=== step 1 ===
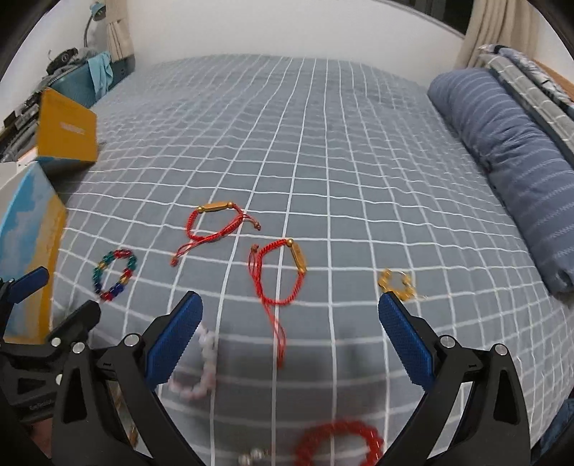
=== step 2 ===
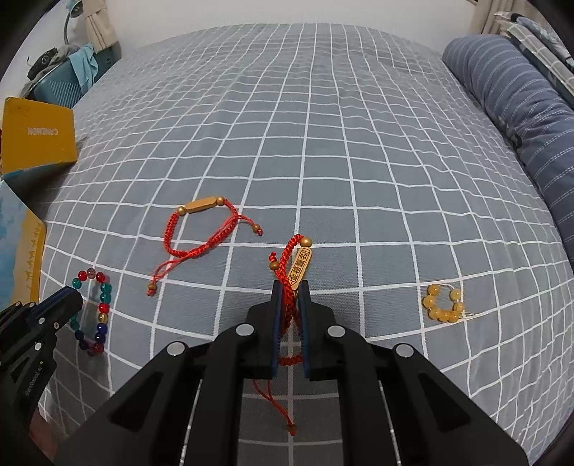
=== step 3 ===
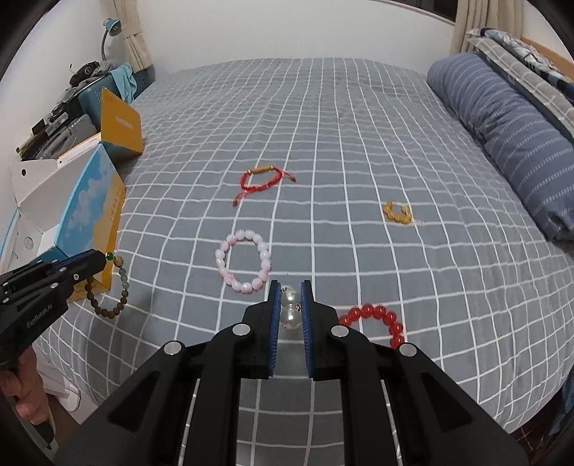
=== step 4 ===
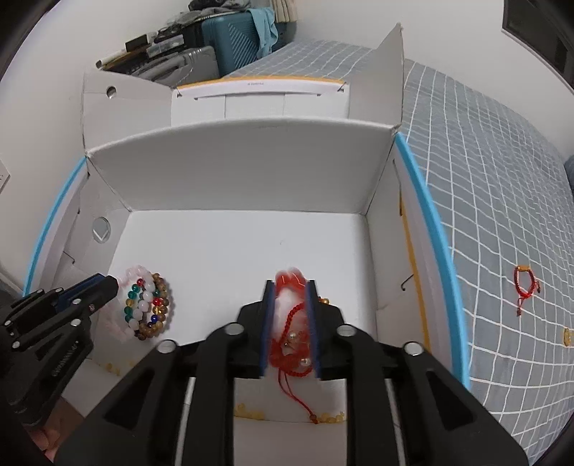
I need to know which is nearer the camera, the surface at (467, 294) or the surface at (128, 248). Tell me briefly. The nearer one is the surface at (467, 294).
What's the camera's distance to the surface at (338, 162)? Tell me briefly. Looks like 188 mm.
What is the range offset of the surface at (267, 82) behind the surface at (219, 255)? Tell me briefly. Depth difference is 100 mm.
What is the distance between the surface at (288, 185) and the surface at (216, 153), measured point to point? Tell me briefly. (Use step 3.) Just about 185 mm.
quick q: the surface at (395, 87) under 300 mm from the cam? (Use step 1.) no
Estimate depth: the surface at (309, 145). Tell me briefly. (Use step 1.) I'd estimate 384 mm.
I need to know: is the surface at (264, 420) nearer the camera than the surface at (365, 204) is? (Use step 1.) yes
